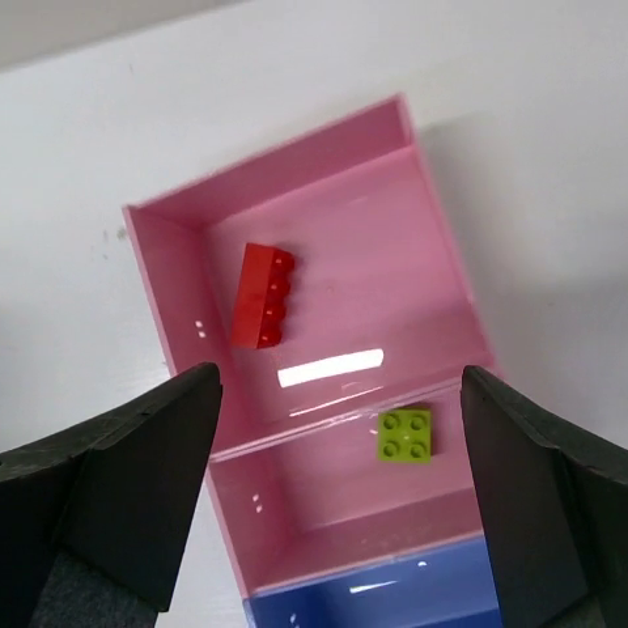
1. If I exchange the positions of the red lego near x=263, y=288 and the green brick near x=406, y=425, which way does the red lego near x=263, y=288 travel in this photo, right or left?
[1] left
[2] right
2
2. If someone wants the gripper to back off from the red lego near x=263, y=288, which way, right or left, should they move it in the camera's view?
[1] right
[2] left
1
